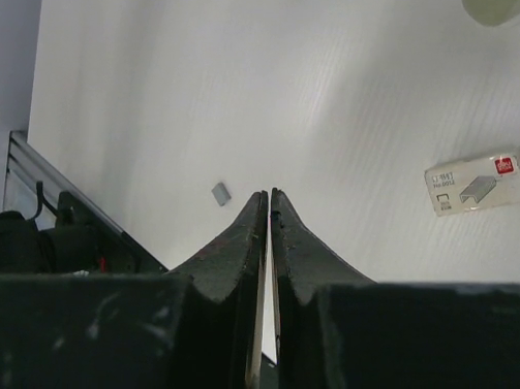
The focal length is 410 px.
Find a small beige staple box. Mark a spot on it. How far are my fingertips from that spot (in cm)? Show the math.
Where the fingertips would meet: at (268, 199), depth ≈ 14.9 cm
Small beige staple box: at (487, 182), depth ≈ 23.7 cm
Forward = object depth - fingertip depth = 23.7 - 14.9 = 8.8 cm
Right of the fingertips ≈ 12.6 cm
Down from the fingertips ≈ 0.2 cm
Distance = sqrt(forward^2 + right^2 + down^2) = sqrt(8.8^2 + 12.6^2 + 0.2^2) = 15.4 cm
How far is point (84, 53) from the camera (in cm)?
54.4
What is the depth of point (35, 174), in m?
0.65
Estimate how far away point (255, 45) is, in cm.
36.0
